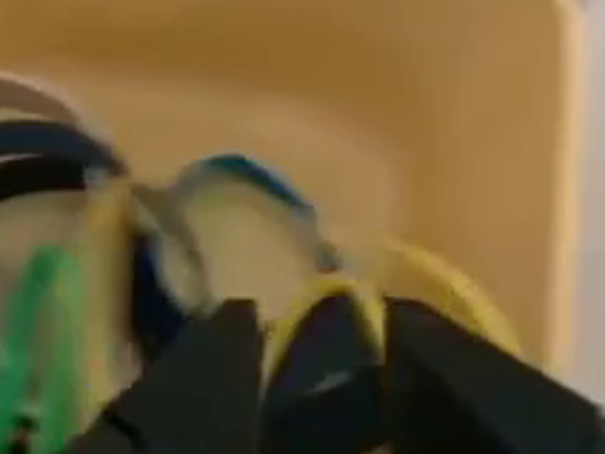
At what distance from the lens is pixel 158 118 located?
22.3cm

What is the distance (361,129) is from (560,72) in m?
0.074

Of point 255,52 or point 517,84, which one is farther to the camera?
point 255,52

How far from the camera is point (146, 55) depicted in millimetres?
215

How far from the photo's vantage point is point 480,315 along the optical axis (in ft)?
0.535

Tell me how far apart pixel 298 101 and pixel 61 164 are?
61 mm

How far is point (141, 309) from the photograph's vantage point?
189 millimetres

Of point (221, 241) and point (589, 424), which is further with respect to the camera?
point (221, 241)

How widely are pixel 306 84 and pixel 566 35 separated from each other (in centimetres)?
7.7

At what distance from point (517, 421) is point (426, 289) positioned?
0.118 meters

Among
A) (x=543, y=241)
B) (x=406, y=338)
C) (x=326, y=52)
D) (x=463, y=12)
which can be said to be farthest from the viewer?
(x=326, y=52)

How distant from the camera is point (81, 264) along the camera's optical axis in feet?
0.578

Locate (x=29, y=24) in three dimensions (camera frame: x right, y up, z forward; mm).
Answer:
(-61, 46, 201)

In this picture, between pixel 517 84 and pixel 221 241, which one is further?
pixel 221 241

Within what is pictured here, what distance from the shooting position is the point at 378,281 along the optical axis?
0.695 ft

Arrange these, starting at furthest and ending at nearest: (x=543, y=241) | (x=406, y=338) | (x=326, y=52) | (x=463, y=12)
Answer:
1. (x=326, y=52)
2. (x=463, y=12)
3. (x=543, y=241)
4. (x=406, y=338)

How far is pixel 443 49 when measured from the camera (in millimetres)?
186

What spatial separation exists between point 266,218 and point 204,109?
0.103ft

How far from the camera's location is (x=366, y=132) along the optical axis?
22.2cm

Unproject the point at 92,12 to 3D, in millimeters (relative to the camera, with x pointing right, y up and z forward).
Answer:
(-47, 48, 201)

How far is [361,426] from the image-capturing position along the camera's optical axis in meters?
0.191

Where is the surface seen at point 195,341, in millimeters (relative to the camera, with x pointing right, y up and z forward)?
(-11, -11, 91)

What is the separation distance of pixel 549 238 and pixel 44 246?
0.094 m
